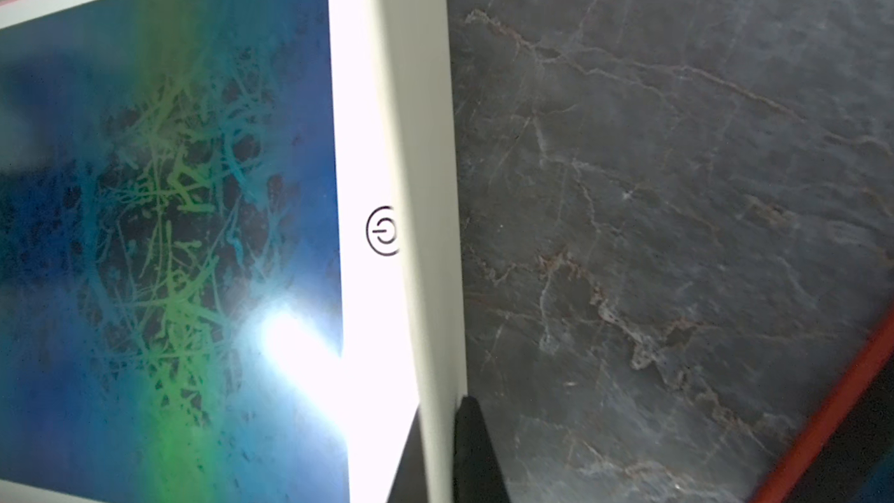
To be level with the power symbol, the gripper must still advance 1.8 inches.
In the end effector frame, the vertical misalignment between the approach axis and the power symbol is 0.9 inches up.
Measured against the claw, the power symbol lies left.
